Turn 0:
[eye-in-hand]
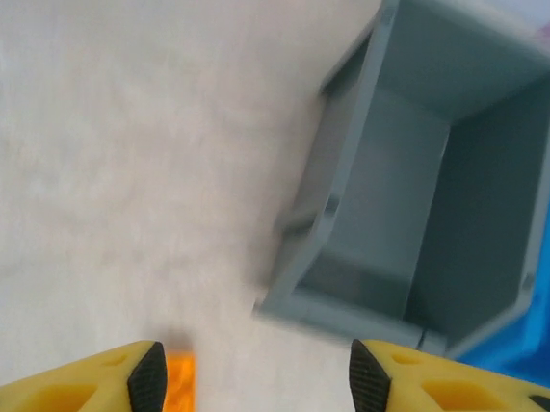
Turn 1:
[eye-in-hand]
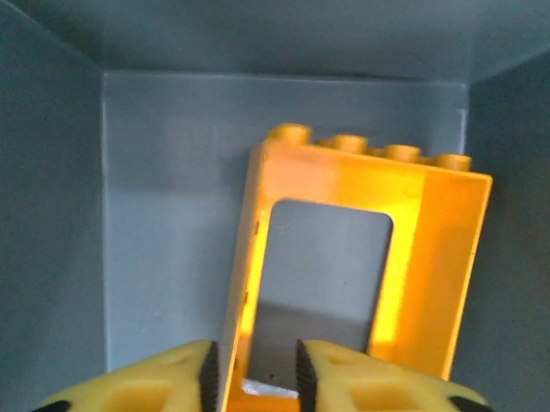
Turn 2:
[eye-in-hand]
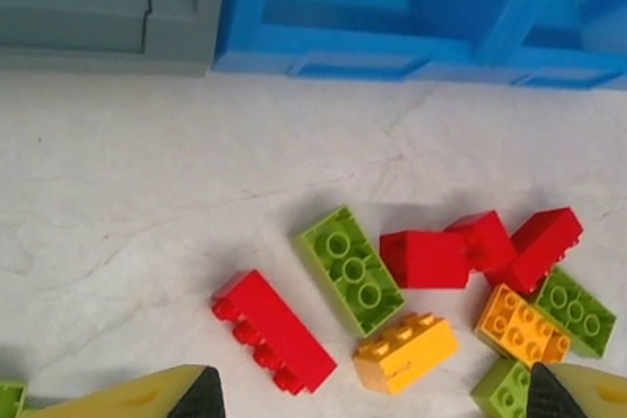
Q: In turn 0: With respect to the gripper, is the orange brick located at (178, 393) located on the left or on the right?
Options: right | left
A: left
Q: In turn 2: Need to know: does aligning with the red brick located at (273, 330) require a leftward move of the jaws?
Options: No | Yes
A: Yes
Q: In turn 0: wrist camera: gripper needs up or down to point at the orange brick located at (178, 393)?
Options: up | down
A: down
